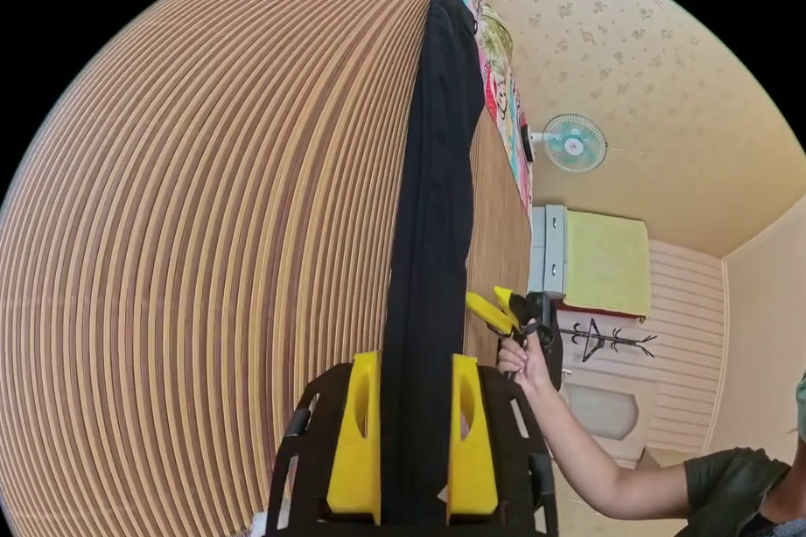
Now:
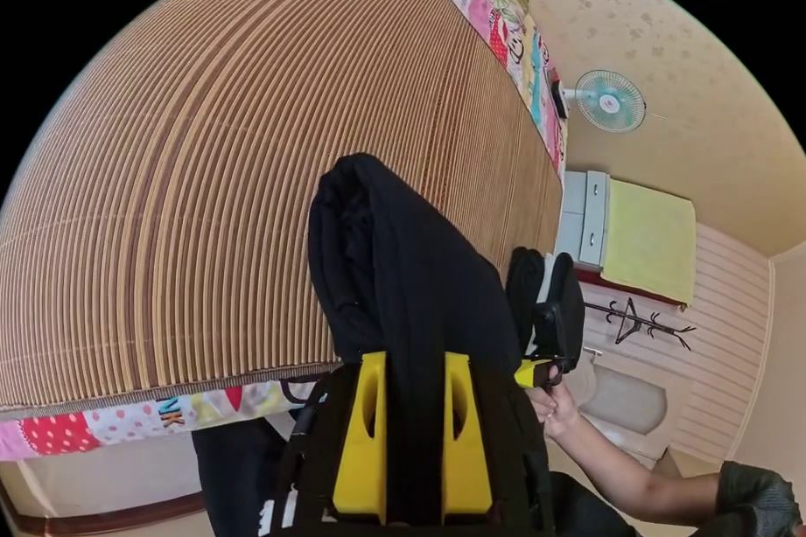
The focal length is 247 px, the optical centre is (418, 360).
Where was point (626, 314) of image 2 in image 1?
[589, 334]
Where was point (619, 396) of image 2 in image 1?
[592, 409]
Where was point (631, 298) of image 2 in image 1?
[593, 319]
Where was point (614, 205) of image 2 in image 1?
[572, 235]
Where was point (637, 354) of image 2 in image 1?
[604, 368]
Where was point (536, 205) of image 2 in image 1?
[515, 257]
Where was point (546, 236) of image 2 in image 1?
[522, 282]
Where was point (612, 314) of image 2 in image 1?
[577, 335]
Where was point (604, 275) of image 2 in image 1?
[566, 301]
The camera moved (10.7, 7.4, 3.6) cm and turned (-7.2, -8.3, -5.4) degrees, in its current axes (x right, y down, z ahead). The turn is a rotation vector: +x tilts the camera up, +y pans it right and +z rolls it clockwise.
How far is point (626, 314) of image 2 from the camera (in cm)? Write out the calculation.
Match in image 1: (589, 334)
Lens distortion: too large to triangulate
Depth by eye ≈ 152.9 cm
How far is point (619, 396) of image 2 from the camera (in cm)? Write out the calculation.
Match in image 1: (592, 409)
Lens distortion: too large to triangulate
Depth by eye ≈ 180.0 cm
